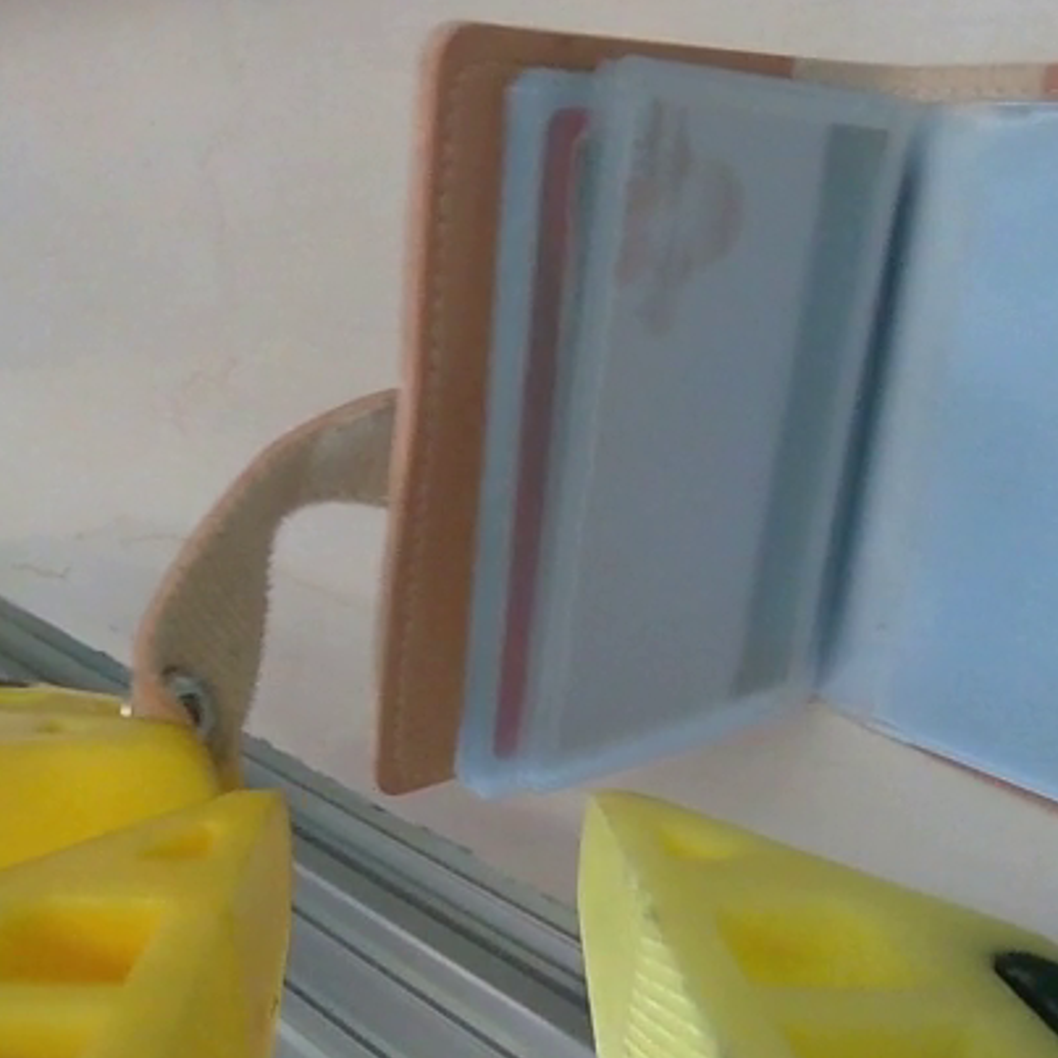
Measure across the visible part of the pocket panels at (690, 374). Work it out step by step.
Actual size ≈ 9.6 cm
Opposite edges: (656, 754), (718, 69)
Apparent size = √((718 − 656)² + (754 − 69)²) = 688 px
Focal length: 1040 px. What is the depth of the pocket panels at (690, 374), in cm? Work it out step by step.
Distance = focal length × actual size / apparent size = 1040 × 9.6 / 688 = 14.5 cm
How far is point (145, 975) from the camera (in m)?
0.06
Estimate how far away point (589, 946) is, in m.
0.09
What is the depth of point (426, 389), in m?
0.12
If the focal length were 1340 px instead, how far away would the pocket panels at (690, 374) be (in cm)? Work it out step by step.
Distance = focal length × actual size / apparent size = 1340 × 9.6 / 688 = 18.7 cm
